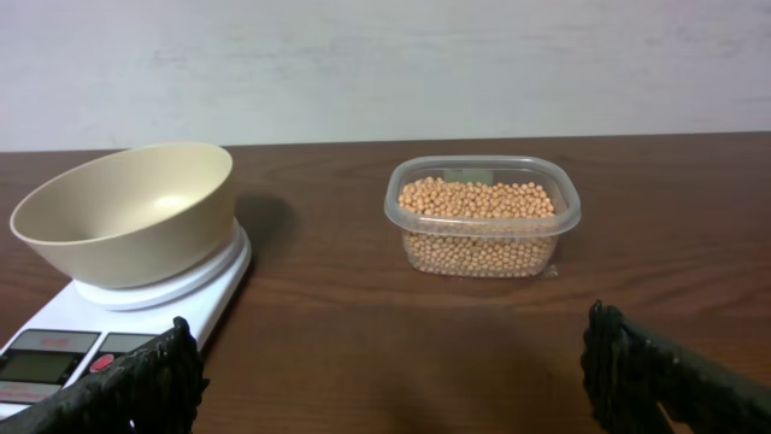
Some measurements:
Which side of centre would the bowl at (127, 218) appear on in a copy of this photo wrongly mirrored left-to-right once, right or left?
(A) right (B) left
(A) right
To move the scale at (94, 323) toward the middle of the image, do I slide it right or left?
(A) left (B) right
(B) right
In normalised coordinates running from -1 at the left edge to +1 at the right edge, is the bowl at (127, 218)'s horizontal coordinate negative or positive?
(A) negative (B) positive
(A) negative
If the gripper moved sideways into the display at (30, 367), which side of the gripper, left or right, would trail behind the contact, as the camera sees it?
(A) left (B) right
(B) right
